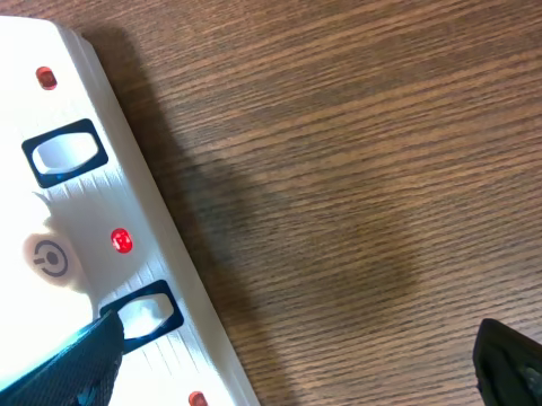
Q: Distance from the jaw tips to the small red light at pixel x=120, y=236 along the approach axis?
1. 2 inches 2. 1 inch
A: 2
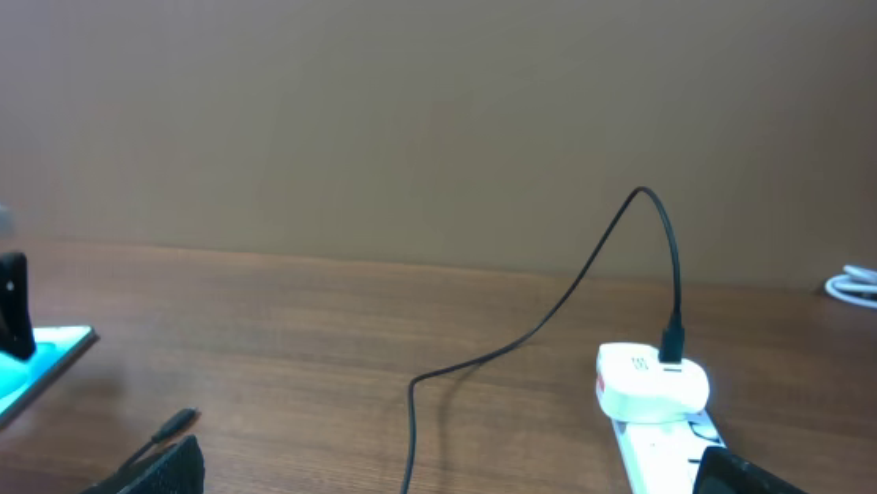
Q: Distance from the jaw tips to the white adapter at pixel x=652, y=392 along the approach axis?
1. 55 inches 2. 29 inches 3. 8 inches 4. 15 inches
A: 3
